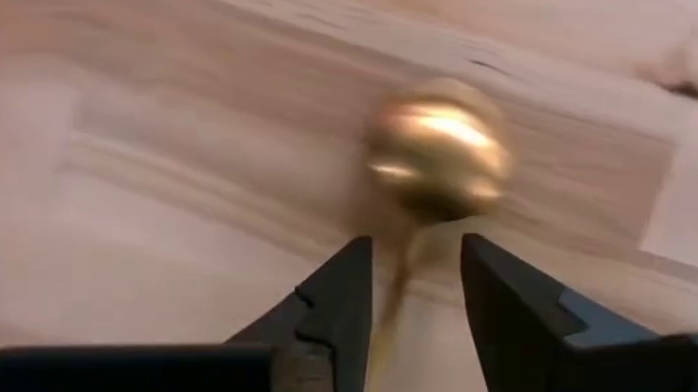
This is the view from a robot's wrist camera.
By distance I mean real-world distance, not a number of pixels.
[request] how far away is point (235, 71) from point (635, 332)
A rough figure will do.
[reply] 12 centimetres
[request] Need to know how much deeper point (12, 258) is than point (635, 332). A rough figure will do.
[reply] 9 centimetres
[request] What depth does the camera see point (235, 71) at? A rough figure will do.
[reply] 13 centimetres
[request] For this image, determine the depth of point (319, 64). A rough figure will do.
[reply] 13 centimetres
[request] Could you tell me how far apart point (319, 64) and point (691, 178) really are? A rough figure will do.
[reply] 12 centimetres
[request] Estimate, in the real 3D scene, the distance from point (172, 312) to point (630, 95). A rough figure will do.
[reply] 15 centimetres
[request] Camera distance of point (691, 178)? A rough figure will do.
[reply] 12 centimetres
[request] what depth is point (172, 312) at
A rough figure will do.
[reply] 14 centimetres
